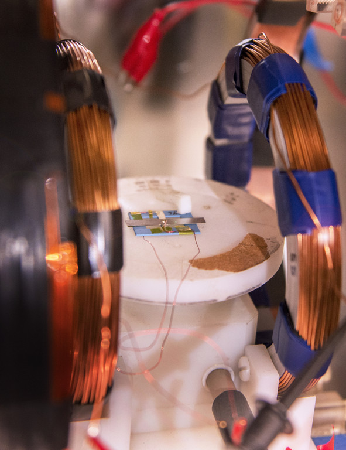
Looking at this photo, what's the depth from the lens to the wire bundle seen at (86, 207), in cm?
19.6 cm
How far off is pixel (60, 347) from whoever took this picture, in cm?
19.1 cm
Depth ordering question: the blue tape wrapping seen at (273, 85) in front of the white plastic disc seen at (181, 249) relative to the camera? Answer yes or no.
Yes
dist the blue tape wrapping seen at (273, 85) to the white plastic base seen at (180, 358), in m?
0.099 m
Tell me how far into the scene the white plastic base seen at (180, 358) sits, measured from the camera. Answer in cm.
24.0 cm
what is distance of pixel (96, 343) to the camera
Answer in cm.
20.5 cm
